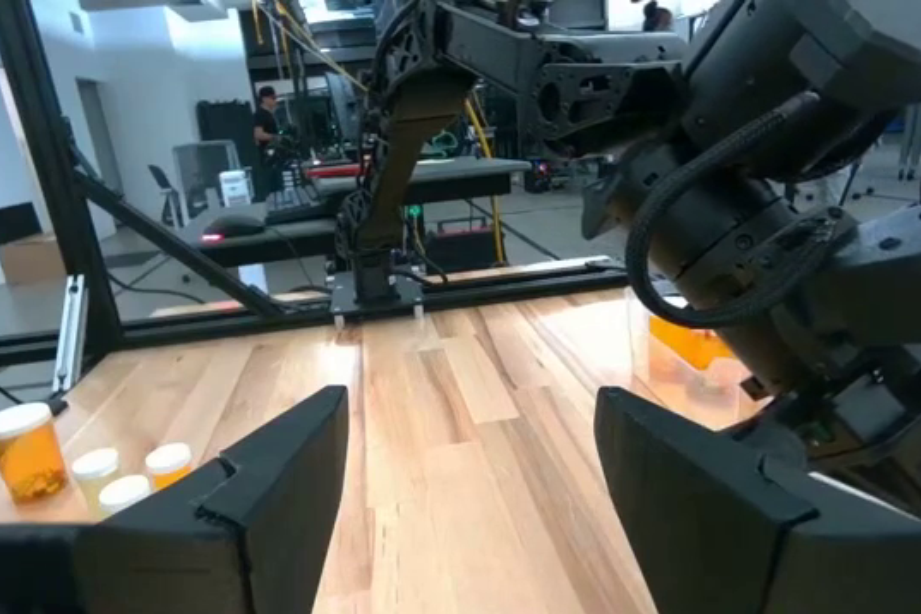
Along the tool's pointing axis, how far past the tip is the white round cap at (x=21, y=419)?
(a) 6 inches (b) 10 inches
b
To center the gripper's aim on the white round cap at (x=21, y=419), which vertical direction in the camera picture?
(a) up (b) down
b
From the wrist camera, does the white round cap at (x=21, y=419) show up left or right of the gripper?
(a) left (b) right
a
